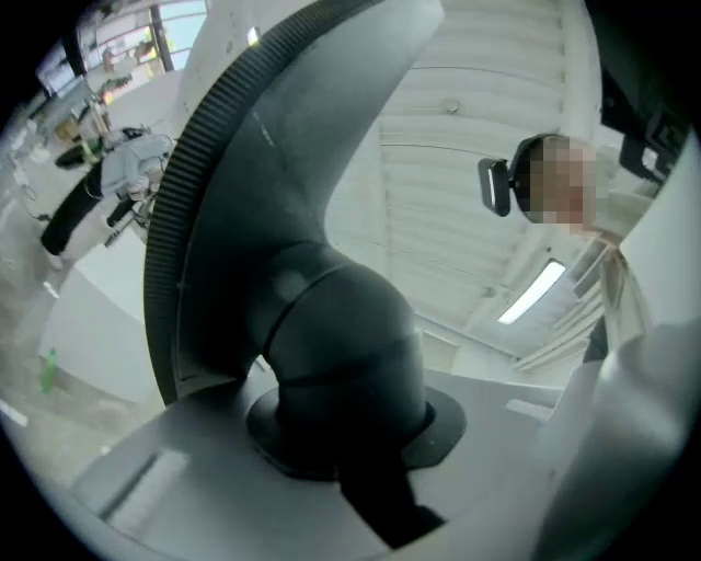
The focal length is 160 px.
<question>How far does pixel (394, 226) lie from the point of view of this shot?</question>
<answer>Its depth is about 2103 millimetres.</answer>
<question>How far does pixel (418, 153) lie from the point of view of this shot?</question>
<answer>Its depth is about 1281 millimetres.</answer>
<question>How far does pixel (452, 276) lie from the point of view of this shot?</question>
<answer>Its depth is about 2063 millimetres.</answer>
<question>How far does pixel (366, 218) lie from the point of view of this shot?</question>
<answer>Its depth is about 2291 millimetres.</answer>
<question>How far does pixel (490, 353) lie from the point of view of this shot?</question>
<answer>Its depth is about 2313 millimetres.</answer>
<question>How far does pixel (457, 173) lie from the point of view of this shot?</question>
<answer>Its depth is about 1207 millimetres.</answer>
